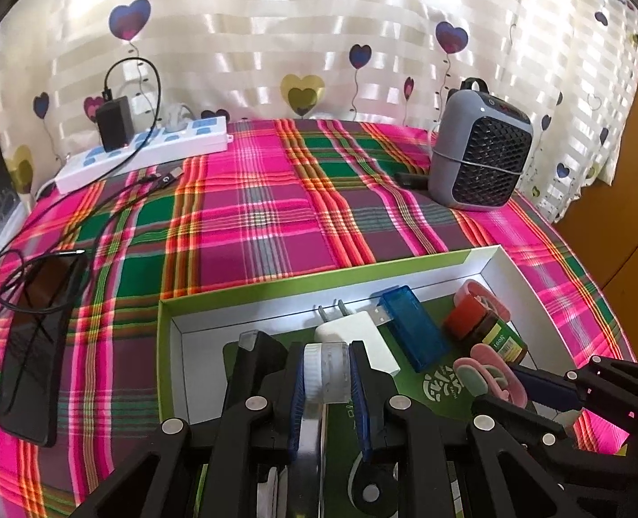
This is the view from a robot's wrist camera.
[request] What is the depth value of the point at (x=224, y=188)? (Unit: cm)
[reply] The camera is 25.2 centimetres from the point at (x=224, y=188).
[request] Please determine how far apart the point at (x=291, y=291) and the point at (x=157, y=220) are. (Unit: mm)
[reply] 154 millimetres
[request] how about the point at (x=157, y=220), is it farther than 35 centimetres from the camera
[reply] No
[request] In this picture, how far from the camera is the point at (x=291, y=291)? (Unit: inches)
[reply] That's 5.7 inches.
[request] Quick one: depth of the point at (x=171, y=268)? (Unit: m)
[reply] The depth is 0.179 metres.
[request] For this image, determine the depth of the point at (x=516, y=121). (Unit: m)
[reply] Its depth is about 0.194 metres.
